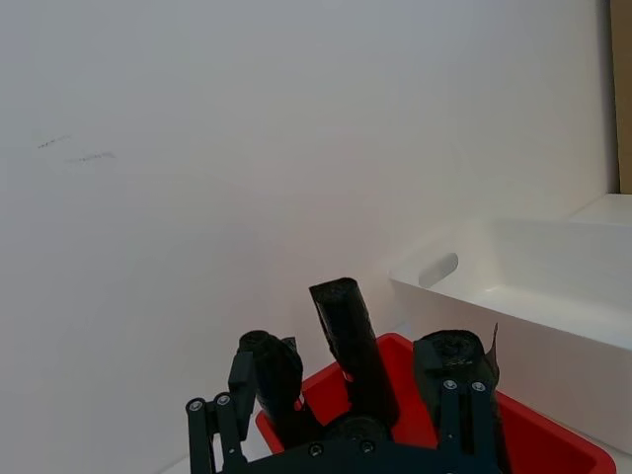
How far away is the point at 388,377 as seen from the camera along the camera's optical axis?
1.348 feet

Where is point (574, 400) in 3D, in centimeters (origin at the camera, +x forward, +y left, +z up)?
(32.8, -21.8, -14.4)

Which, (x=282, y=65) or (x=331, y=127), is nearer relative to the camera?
(x=282, y=65)

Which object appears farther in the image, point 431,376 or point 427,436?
point 427,436

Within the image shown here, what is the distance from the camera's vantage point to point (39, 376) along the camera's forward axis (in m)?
0.382

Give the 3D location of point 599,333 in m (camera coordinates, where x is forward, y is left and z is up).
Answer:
(0.450, -0.330, -0.119)

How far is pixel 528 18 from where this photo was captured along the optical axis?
2.059ft

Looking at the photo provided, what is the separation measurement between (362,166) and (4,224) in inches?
15.57

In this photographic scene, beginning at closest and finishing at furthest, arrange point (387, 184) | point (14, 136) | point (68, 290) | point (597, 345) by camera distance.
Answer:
point (597, 345) → point (14, 136) → point (68, 290) → point (387, 184)

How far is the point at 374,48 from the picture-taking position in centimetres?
50.9

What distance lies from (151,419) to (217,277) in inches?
6.89

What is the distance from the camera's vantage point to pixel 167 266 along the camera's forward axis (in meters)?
0.424

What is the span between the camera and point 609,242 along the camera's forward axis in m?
0.434

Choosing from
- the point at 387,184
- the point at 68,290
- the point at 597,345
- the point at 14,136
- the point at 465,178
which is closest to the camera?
the point at 597,345

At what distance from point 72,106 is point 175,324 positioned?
0.805 ft

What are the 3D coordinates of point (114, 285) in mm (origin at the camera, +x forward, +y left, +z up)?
(403, 212, -57)

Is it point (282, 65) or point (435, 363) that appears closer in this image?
point (435, 363)

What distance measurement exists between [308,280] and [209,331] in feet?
0.447

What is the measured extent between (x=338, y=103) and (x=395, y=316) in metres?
0.316

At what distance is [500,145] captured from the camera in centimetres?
63.5

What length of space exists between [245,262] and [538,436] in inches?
12.92

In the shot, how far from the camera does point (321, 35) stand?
1.551 feet

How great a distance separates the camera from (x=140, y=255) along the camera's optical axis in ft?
1.346
